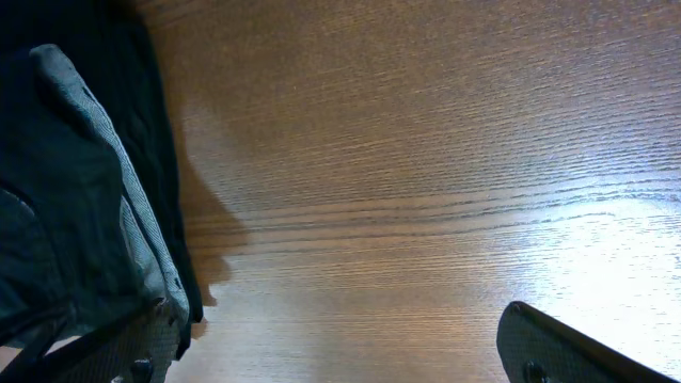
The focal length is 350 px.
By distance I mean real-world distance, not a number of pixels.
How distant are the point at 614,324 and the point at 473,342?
0.297 feet

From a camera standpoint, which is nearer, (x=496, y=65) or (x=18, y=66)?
(x=496, y=65)

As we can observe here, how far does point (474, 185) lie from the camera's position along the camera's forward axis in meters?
0.215

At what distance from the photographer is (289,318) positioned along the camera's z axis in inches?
11.58

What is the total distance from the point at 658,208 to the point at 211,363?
14.87 inches

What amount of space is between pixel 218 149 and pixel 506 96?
0.622 ft

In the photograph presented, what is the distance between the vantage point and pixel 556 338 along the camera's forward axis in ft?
0.237

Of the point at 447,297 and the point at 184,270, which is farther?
the point at 184,270

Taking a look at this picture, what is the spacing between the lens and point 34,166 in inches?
11.02

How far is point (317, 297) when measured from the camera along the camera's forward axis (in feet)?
0.911

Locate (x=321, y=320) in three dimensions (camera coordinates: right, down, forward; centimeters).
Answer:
(-1.6, 10.7, 28.7)

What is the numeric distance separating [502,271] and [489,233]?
0.030 metres

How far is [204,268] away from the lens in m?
0.295

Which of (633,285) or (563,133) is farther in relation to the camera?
(633,285)

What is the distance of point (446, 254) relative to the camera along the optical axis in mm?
237

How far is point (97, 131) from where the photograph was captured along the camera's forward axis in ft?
0.830

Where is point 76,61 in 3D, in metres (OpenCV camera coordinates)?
(-0.183, -0.090, 0.235)

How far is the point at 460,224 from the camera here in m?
0.226

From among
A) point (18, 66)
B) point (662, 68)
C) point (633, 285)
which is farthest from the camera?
point (18, 66)

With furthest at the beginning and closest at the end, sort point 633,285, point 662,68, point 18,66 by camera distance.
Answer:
point 18,66
point 633,285
point 662,68

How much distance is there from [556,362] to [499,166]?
0.499ft

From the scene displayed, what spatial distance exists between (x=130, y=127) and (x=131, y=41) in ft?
0.194

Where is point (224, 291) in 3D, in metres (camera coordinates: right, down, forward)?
(-0.101, 0.087, 0.300)
